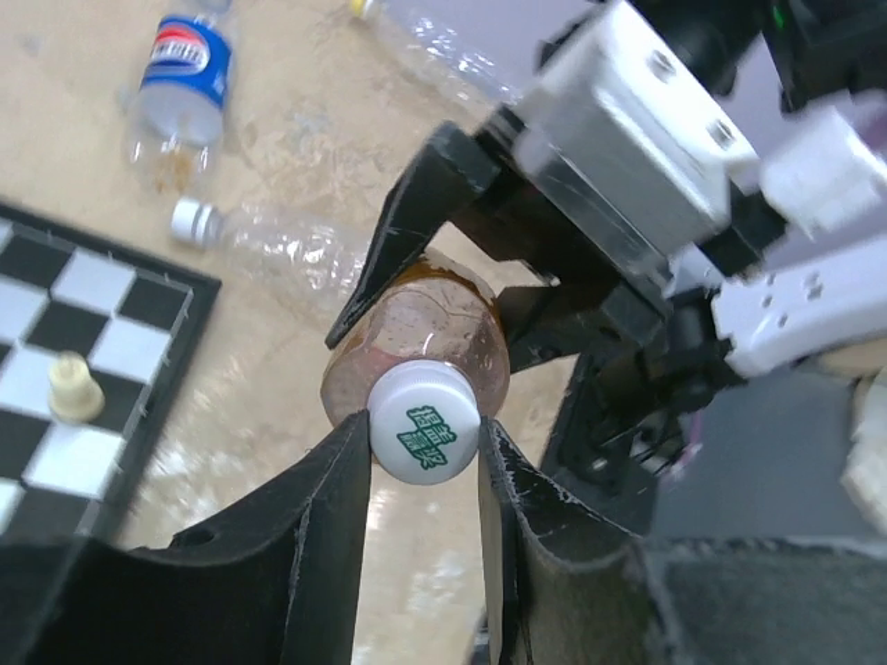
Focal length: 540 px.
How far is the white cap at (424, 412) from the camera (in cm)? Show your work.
Actual size ~ 3.3 cm
Opposite edges: (424, 360), (424, 484)
Size in the image = 484 - 360 = 124 px
Depth = focal length * actual size / size in the image = 540 * 3.3 / 124 = 14.4 cm
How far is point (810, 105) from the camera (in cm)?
19.1
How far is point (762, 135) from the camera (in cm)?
58.8
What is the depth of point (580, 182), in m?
0.110
